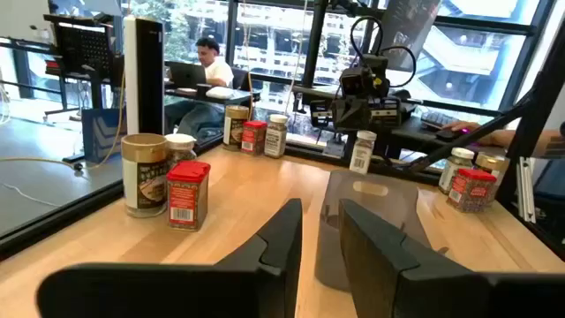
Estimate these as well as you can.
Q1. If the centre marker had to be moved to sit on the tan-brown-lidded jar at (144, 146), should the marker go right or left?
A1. Left

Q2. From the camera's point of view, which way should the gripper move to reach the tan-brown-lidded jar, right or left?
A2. Left

